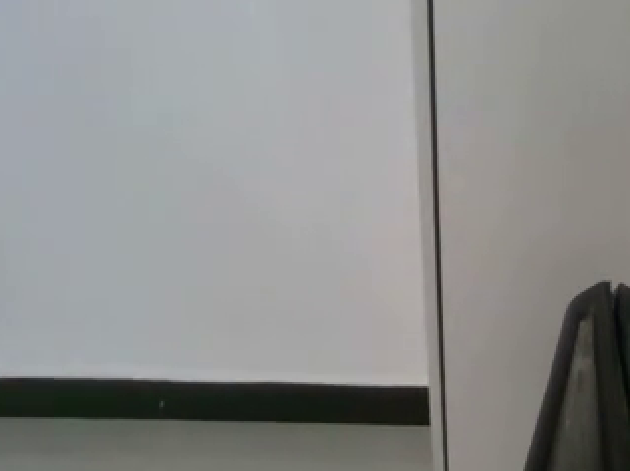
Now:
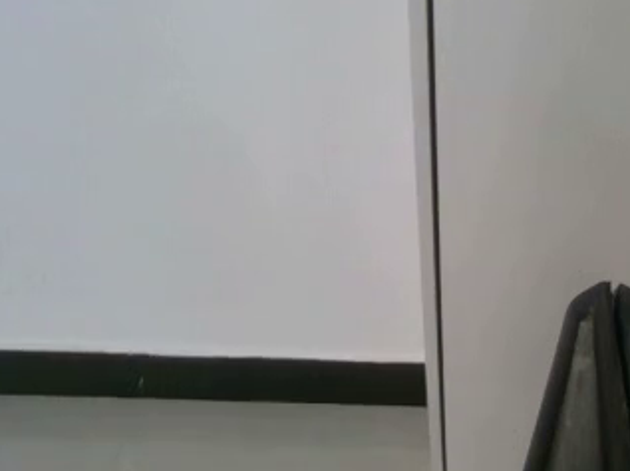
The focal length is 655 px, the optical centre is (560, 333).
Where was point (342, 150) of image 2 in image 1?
[352, 197]
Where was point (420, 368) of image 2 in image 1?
[423, 390]
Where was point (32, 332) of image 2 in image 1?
[62, 361]
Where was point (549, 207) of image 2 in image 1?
[540, 272]
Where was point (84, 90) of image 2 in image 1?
[118, 146]
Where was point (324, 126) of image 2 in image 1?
[336, 176]
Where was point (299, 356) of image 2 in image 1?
[309, 381]
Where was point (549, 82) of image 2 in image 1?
[539, 173]
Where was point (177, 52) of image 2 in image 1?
[203, 112]
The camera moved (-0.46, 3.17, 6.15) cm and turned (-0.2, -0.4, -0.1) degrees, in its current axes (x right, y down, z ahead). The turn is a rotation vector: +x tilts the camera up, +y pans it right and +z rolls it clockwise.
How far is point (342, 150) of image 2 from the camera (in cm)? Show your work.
Same point in image 1: (352, 197)
Lens distortion: small
With the camera's turn undone = (352, 197) rotated by (0.2, 0.4, 0.1) degrees = (357, 195)
Shift in y = 195 - 150 = 45 px
Pixels from centre = 195 - 333 = -138 px
Depth = (focal length * move down - pixels from centre * move ahead) / shift = (655 * 3.17 - (-138) * 6.15) / 45 = (2076.35 - (-848.7)) / 45 = 2925.05 / 45 = 65.0 cm
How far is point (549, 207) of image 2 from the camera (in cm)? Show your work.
Same point in image 1: (540, 272)
Lens distortion: small
With the camera's turn undone = (540, 272) rotated by (0.2, 0.4, 0.1) degrees = (545, 270)
Shift in y = 270 - 207 = 63 px
Pixels from centre = 270 - 333 = -63 px
Depth = (focal length * move down - pixels from centre * move ahead) / shift = (655 * 3.17 - (-63) * 6.15) / 63 = (2076.35 - (-387.45)) / 63 = 2463.8 / 63 = 39.1 cm
